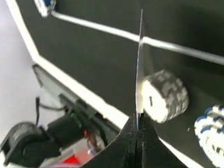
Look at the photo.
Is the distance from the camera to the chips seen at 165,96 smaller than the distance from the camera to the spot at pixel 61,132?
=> yes
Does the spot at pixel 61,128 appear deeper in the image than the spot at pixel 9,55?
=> no
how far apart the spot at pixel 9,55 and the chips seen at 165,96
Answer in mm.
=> The 3D distance between the spot at pixel 9,55 and the chips seen at 165,96 comes to 635 mm.
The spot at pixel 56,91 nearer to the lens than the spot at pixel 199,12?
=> no
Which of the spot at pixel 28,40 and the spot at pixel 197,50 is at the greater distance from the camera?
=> Of the pair the spot at pixel 28,40 and the spot at pixel 197,50, the one farther out is the spot at pixel 28,40.
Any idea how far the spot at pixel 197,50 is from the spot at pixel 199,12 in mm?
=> The actual distance between the spot at pixel 197,50 and the spot at pixel 199,12 is close to 28 mm.
